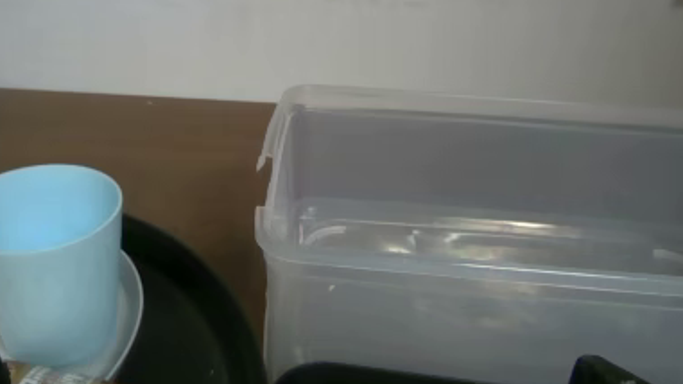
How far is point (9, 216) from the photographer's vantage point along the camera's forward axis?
280 mm

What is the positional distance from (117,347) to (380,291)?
0.144m

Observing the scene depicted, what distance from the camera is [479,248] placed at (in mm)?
428

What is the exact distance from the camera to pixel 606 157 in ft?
1.394

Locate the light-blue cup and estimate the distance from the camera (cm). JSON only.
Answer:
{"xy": [40, 261], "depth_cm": 23.8}

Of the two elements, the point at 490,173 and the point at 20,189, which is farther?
the point at 490,173

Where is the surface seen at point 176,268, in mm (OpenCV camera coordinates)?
(-103, 47, 355)

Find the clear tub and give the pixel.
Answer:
(540, 261)

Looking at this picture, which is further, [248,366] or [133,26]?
[133,26]

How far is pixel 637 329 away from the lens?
260mm

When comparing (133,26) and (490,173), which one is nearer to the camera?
(490,173)

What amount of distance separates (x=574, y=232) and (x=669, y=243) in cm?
6.8

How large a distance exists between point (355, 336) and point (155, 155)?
309 mm

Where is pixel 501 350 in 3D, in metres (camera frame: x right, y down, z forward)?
(0.071, 0.071, 0.273)

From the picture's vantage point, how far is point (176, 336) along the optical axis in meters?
0.322

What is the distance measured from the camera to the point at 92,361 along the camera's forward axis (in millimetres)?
289

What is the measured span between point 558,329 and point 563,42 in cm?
42.0

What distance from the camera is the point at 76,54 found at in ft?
1.922

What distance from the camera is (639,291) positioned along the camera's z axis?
0.243 m
